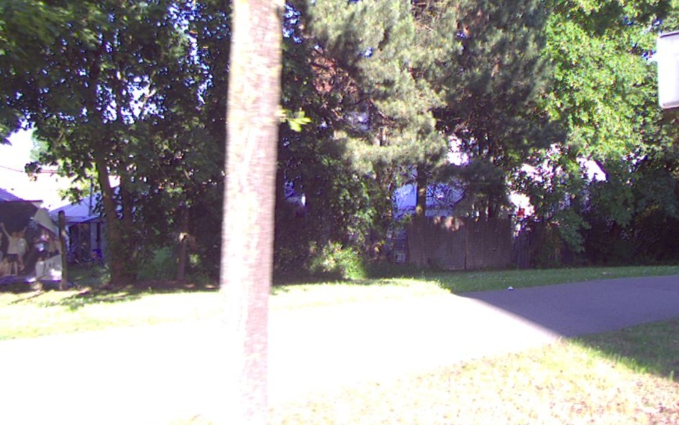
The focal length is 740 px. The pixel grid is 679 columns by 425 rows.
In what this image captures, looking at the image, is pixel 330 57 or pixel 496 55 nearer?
pixel 330 57

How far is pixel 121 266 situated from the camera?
662 inches

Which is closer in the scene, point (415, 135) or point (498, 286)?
point (498, 286)

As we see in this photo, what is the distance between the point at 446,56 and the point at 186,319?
12834 mm

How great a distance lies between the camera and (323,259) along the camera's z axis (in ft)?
69.4

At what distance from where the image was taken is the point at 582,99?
78.0 ft

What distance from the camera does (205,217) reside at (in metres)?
16.1

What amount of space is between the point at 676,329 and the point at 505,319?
200 centimetres

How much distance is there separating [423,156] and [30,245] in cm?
930

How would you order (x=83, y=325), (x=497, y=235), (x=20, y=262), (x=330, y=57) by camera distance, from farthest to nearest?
(x=497, y=235), (x=330, y=57), (x=20, y=262), (x=83, y=325)

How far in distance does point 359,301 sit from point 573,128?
44.7 feet

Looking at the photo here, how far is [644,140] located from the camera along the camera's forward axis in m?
26.0

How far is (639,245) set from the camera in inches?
1286

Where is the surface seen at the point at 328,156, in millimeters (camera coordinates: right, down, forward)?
(-309, -1360, 18913)

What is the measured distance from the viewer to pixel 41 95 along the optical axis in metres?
11.2

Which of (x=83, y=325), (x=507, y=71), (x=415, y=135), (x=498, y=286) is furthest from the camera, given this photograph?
(x=507, y=71)

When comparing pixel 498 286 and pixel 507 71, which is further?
pixel 507 71

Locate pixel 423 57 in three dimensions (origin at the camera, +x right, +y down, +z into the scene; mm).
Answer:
(2083, -3785, 19189)

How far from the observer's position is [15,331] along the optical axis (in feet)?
23.5

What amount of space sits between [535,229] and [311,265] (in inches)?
493

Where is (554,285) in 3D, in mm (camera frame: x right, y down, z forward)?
(3809, 1254, 13794)

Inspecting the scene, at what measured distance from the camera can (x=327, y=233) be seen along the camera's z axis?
71.3 feet

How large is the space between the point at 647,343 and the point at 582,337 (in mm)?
660
